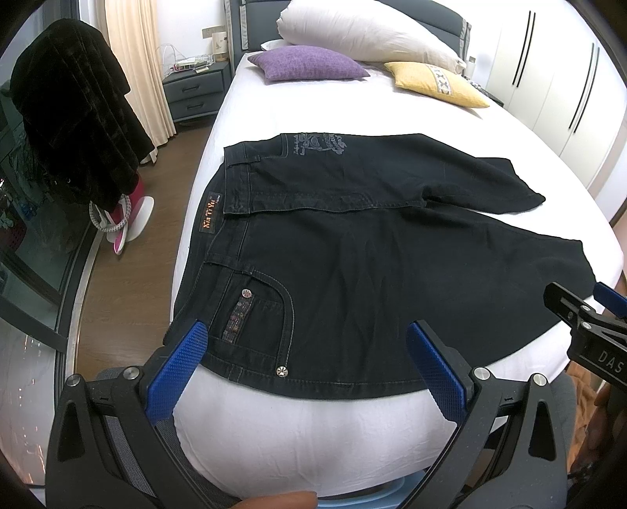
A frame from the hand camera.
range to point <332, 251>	12.2 inches
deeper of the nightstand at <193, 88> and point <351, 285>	the nightstand at <193, 88>
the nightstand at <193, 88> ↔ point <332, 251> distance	72.0 inches
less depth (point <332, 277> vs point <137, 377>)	point <137, 377>
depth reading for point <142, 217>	43.2 inches
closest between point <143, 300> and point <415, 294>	point <415, 294>
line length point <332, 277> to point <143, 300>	39.7 inches
